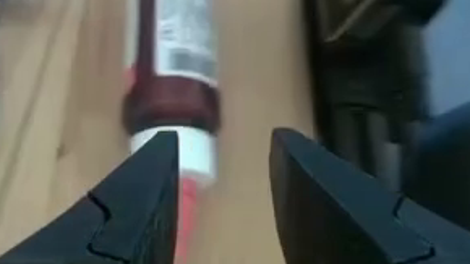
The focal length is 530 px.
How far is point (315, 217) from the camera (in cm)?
7.8
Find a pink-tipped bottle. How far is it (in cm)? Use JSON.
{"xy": [169, 104], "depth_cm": 17.2}
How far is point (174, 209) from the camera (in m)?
0.091
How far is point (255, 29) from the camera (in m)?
0.234
